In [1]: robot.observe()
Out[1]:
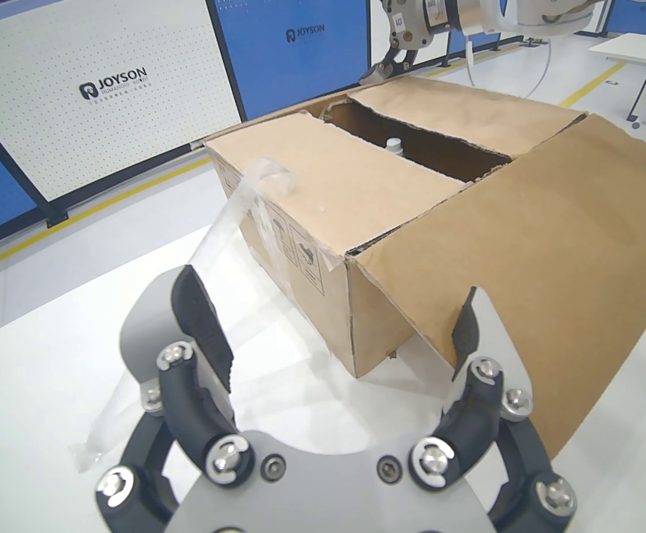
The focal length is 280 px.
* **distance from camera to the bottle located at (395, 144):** 325 mm
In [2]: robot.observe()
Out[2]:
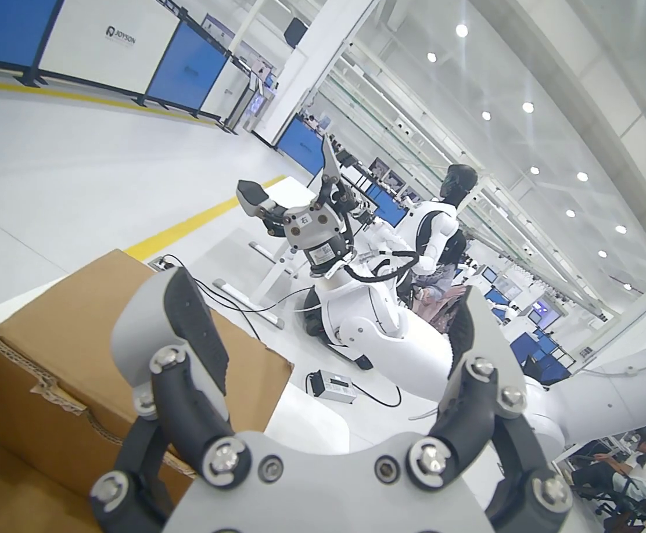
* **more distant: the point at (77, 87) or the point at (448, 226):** the point at (77, 87)
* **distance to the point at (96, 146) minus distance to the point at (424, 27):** -5352 mm
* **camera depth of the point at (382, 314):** 368 mm
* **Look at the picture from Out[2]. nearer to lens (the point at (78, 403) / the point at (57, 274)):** the point at (78, 403)
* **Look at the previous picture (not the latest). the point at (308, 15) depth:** 2162 mm
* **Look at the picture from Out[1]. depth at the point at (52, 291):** 1290 mm
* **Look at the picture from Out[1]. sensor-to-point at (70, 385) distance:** 293 mm
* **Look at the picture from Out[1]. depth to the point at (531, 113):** 259 mm
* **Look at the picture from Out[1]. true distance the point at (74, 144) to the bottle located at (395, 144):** 2171 mm
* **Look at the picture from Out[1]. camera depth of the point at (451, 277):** 138 mm
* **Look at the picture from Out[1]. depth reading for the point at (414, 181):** 197 mm
